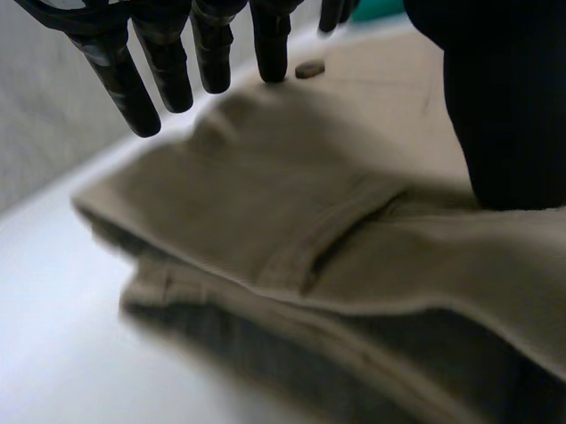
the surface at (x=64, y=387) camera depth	17.8 cm
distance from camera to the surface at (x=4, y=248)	37.9 cm
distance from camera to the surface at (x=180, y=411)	15.3 cm
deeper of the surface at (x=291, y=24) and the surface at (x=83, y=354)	the surface at (x=291, y=24)
